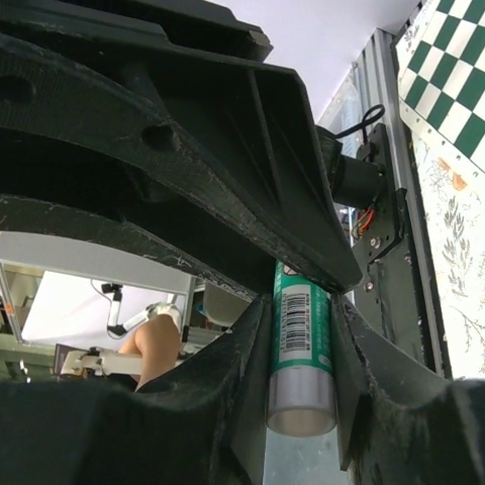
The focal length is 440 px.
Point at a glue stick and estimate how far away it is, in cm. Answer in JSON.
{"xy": [302, 416], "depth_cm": 11.0}
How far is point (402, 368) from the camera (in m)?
0.081
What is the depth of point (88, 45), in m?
0.101
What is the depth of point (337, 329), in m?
0.116
